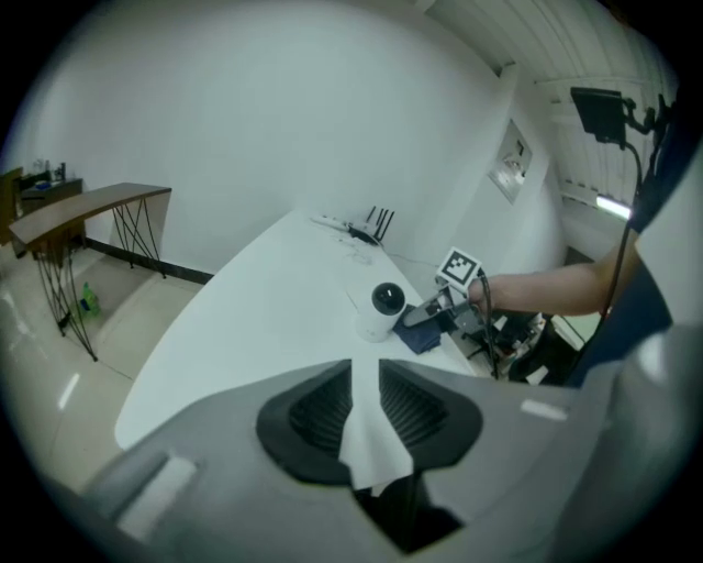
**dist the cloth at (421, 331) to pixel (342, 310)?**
169 millimeters

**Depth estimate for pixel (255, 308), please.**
245 millimeters

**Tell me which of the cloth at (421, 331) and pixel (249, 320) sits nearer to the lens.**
pixel (249, 320)

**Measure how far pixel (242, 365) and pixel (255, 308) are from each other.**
104 millimeters

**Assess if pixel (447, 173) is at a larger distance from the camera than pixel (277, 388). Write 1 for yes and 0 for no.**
1

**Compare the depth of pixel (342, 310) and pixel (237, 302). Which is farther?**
pixel (342, 310)

